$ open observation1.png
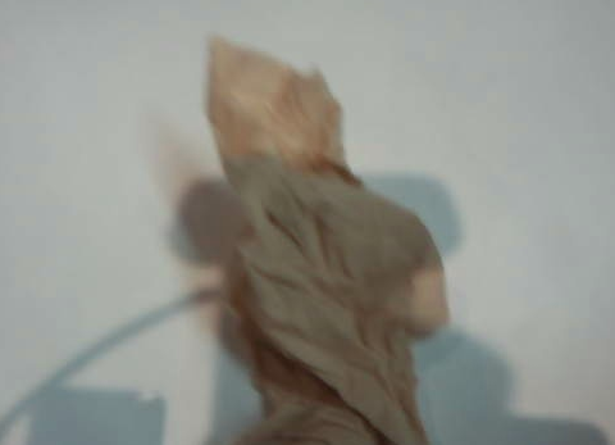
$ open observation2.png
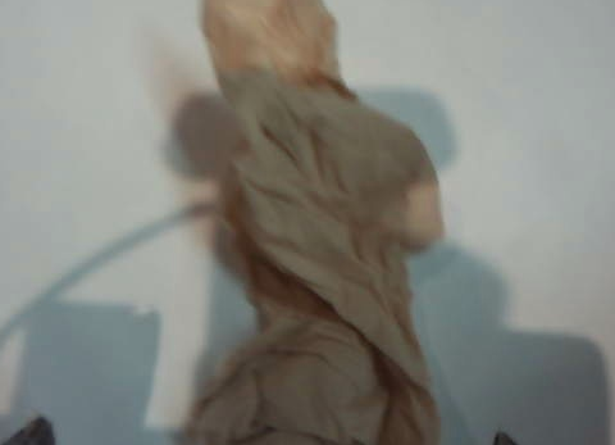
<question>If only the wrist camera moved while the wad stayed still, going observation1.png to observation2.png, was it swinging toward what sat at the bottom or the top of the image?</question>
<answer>the bottom</answer>
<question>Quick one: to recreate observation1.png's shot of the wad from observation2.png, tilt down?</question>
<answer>no</answer>
